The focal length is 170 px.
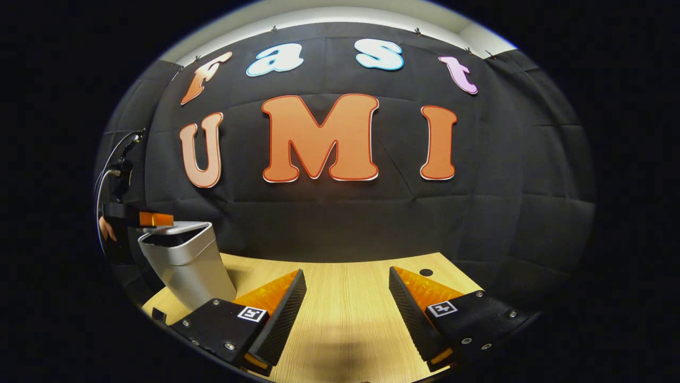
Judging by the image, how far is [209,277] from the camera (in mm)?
342

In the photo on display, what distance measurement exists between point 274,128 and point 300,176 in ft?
0.726

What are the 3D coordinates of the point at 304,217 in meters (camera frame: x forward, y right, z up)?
(0.632, -0.140, -0.092)

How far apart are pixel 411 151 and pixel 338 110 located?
0.325 meters

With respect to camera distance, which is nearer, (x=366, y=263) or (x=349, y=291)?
(x=349, y=291)

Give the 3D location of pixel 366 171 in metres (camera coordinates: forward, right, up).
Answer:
(0.600, 0.090, 0.099)

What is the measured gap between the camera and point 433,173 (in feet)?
2.064

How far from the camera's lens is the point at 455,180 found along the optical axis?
64.9 centimetres

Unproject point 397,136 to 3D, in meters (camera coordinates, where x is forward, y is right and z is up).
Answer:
(0.580, 0.209, 0.249)

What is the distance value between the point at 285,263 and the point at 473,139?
1115mm

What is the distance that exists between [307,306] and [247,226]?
0.423m

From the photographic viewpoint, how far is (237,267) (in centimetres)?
61.4

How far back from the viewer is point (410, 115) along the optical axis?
22.09 inches

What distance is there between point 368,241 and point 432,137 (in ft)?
1.822

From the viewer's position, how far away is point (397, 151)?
23.42 inches

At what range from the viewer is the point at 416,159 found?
609 mm

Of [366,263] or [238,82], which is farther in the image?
[366,263]

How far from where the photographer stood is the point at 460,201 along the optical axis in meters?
0.681

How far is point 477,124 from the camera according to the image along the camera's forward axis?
58.6 cm

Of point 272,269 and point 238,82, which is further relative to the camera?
point 272,269

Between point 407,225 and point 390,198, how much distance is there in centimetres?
16.6
